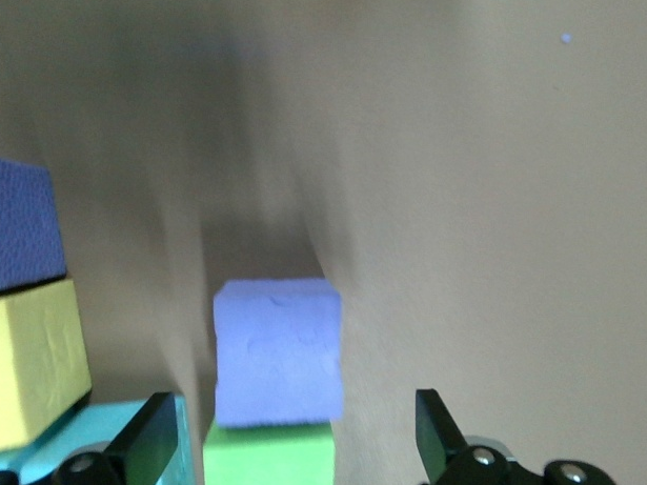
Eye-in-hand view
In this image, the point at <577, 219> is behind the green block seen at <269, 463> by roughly 0.08m.
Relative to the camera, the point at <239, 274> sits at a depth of 0.24m.
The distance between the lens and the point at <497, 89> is 0.25m.
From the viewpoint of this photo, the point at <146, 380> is 0.24m away.
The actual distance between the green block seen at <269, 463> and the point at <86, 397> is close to 0.13m.
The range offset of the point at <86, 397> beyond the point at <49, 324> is 0.03m.
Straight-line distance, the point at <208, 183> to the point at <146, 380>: 0.12m.
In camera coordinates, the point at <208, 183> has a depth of 0.23m.
